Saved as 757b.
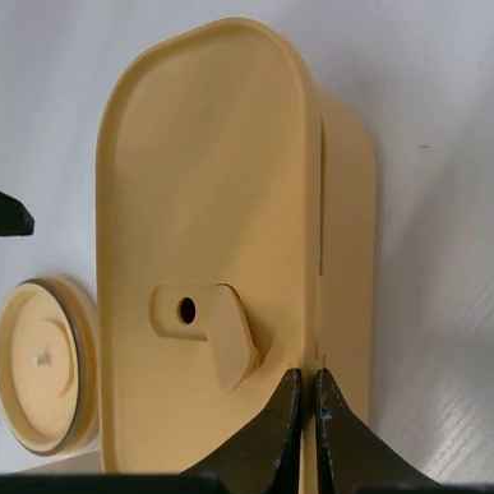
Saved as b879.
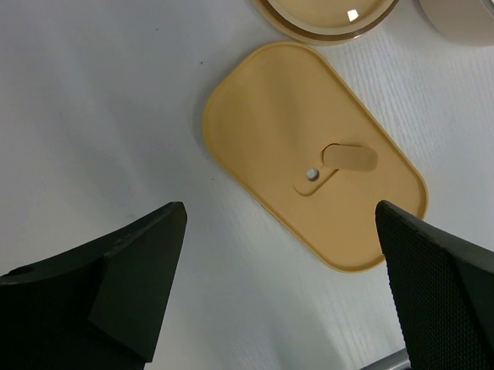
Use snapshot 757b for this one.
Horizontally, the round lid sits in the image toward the left.
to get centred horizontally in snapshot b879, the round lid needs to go left.
